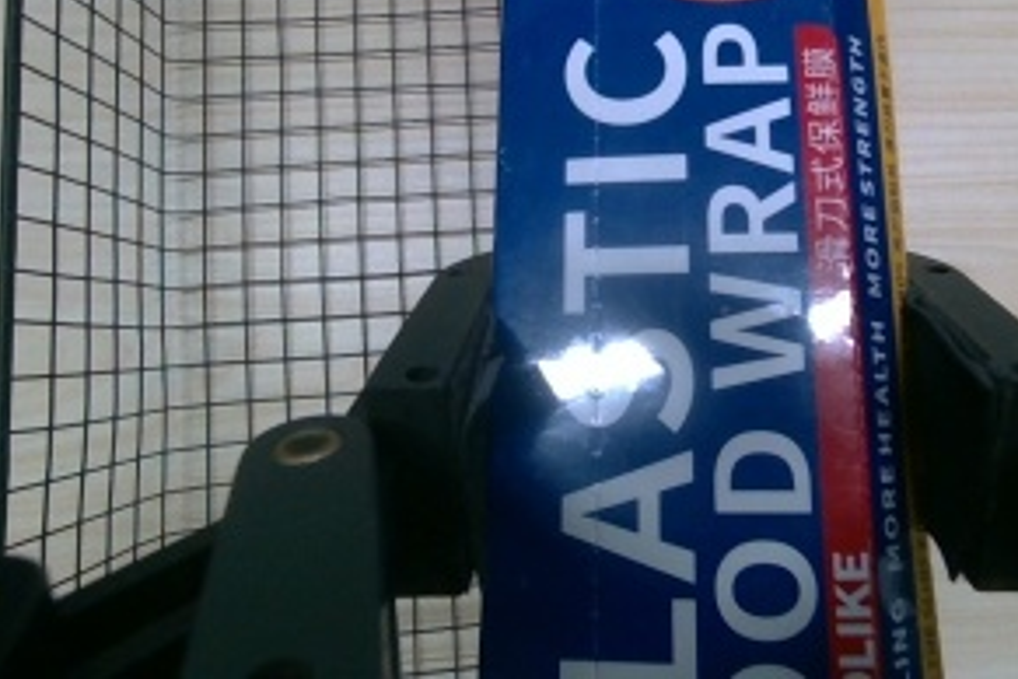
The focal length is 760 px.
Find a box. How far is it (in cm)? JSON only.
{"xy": [704, 551], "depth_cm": 7.9}
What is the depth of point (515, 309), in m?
0.086
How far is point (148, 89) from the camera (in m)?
0.256
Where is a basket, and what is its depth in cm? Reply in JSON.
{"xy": [257, 12], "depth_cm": 26.3}
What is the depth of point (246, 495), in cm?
6.2
